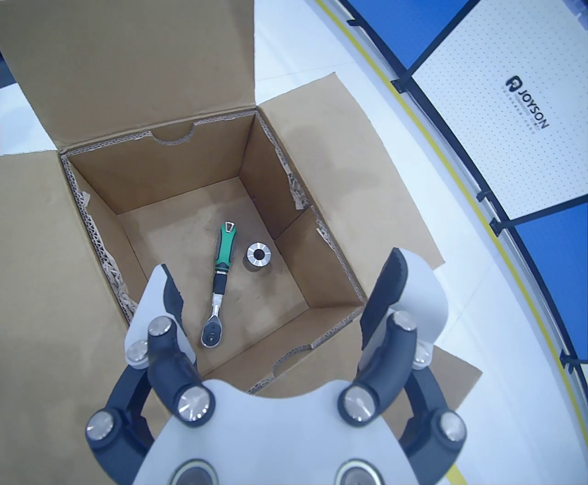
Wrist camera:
**depth of the silver socket at <258, 255>
Tell me briefly.**
0.36 metres, roughly.

**How much distance lies between the silver socket at <258, 255> and the green-handled ratchet wrench at <219, 284>, point to point? Tell me briefly.**
Around 0.07 metres.

**What distance separates the green-handled ratchet wrench at <219, 284> from the camera? Tell me briefly.**
Somewhere near 0.35 metres.

**What's the z-distance of the surface at <281, 78> from the camera? Tell me briefly.**
1.49 metres, roughly.

